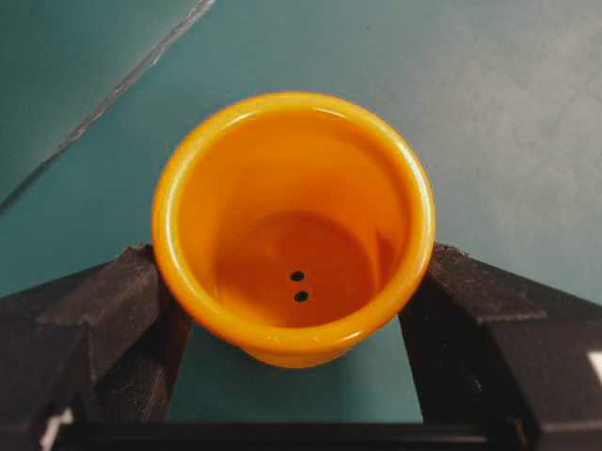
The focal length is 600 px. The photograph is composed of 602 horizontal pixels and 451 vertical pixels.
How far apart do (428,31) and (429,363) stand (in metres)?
0.123

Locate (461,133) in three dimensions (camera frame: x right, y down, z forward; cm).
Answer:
(5.4, -2.8, 19.0)

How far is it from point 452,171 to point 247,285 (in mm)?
74

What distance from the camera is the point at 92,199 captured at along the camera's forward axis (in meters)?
0.183

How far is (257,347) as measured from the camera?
4.13 inches

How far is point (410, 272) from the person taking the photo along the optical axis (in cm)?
11.2

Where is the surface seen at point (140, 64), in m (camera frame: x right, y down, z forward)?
(-0.050, -0.052, 0.199)

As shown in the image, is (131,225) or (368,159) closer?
(368,159)

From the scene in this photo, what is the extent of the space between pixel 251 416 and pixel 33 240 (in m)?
0.084

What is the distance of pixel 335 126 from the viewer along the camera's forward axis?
0.131m

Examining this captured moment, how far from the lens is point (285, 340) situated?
0.104 meters

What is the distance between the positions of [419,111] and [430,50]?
0.024 meters

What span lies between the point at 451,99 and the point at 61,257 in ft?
0.429

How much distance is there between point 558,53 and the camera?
20.1 cm

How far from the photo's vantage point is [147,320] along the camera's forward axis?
11.0 cm

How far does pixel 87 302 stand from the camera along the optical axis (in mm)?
93

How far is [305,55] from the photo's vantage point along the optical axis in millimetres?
199

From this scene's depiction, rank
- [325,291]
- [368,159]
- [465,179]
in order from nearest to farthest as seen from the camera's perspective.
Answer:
[368,159] < [325,291] < [465,179]

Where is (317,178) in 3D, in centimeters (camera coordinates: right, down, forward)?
(0.7, -1.1, 15.0)

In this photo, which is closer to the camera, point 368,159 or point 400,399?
point 368,159

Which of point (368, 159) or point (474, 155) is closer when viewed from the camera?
point (368, 159)

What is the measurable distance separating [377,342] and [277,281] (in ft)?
0.112

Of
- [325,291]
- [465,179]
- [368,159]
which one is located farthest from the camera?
[465,179]
